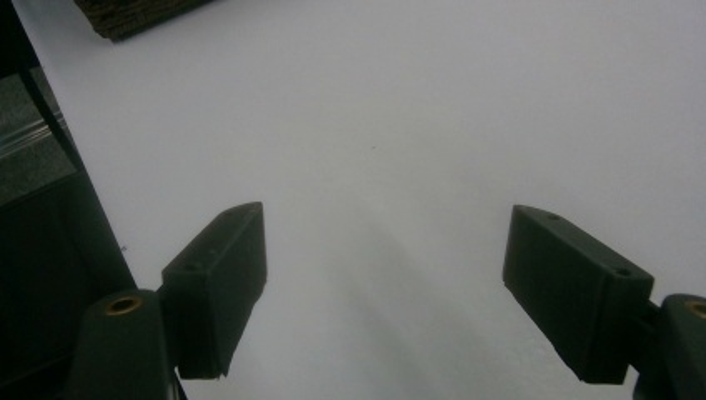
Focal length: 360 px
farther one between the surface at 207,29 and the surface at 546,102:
The surface at 207,29
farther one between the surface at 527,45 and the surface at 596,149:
The surface at 527,45
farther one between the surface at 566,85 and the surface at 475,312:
The surface at 566,85
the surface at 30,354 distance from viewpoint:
24.1 cm
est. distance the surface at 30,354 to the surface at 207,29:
26.9 cm
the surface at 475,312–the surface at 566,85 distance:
17.5 cm
